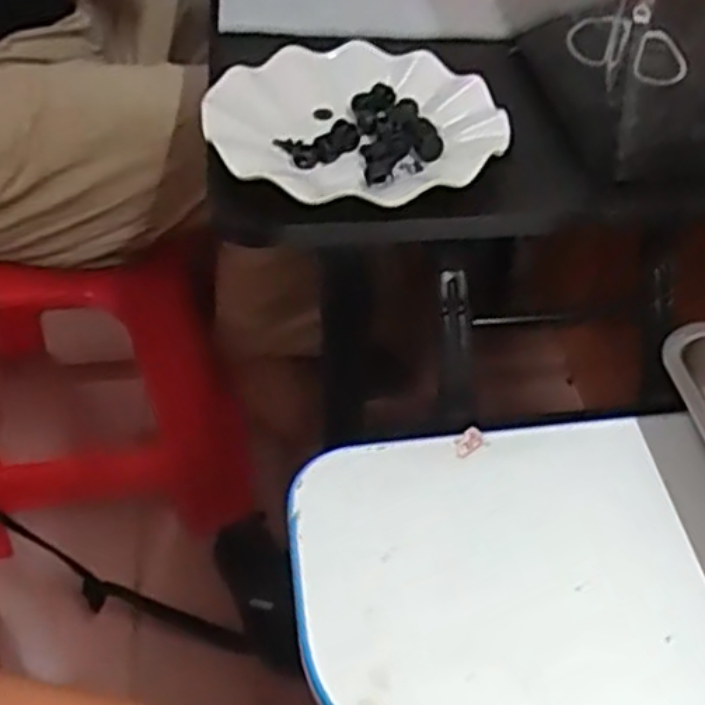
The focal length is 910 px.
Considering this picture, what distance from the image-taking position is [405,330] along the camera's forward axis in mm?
1152

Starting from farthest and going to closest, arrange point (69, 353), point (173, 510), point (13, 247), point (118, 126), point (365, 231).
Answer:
point (69, 353)
point (173, 510)
point (13, 247)
point (118, 126)
point (365, 231)

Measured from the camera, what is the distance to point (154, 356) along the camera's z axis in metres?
1.13

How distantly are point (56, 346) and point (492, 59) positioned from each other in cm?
107.1

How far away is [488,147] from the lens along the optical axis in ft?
1.82

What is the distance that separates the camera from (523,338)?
0.72m

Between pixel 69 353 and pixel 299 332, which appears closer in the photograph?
pixel 299 332

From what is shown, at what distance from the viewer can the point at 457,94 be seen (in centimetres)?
61.1

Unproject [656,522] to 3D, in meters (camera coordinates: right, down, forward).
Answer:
(0.171, 0.096, 0.502)

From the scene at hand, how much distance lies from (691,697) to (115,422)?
1.25 meters

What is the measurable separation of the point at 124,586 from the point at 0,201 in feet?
1.72

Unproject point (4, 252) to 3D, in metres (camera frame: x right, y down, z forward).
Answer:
(-0.348, -0.100, 0.941)

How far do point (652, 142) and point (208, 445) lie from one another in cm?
81.2

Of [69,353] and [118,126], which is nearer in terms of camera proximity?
[118,126]

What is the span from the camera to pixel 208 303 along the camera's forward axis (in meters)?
1.05

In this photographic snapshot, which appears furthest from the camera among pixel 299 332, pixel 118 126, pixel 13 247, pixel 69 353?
pixel 69 353

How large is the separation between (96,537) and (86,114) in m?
0.59

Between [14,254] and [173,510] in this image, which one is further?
[173,510]

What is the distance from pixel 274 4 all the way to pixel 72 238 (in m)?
0.34

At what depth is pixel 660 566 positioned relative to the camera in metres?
0.48

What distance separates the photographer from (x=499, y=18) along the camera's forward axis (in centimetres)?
73.9

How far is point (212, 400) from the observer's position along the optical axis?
1.21 m

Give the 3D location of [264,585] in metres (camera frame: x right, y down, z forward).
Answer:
(-0.112, 0.297, 1.163)
